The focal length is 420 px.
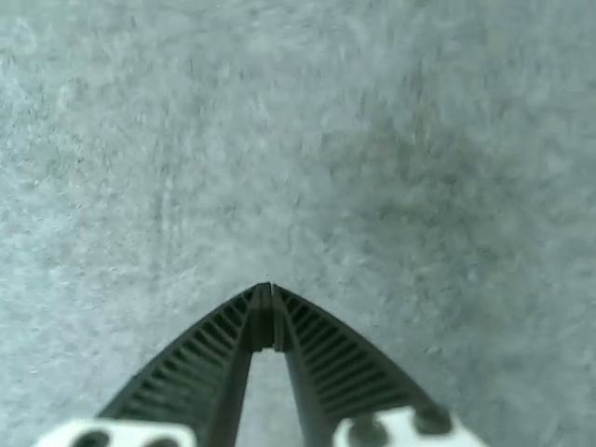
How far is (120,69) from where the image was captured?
0.22 metres

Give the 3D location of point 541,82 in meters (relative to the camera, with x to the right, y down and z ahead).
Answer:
(0.135, -0.074, 0.228)

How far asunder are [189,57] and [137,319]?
0.480 feet

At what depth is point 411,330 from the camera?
243 millimetres

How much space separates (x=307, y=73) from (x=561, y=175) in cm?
15.0

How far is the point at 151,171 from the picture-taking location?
0.23 metres

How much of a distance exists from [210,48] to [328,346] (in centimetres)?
17.9

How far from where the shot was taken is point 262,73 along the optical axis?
22.6 cm

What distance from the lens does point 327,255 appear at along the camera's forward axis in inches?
9.33

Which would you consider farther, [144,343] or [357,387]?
[144,343]

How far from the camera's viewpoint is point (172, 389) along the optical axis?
8.7cm

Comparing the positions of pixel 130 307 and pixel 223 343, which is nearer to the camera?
pixel 223 343

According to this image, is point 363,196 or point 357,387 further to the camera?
point 363,196

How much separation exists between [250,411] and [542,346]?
0.17 metres

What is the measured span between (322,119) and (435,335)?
138mm

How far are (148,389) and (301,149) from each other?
0.17 meters

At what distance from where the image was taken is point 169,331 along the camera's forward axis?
0.790ft

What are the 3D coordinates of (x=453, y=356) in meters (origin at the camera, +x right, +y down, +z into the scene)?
(0.093, 0.078, 0.244)

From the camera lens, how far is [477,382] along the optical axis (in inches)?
9.74

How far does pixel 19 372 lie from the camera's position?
9.52 inches

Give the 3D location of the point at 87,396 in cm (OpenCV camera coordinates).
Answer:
(-11.7, 10.1, 24.5)
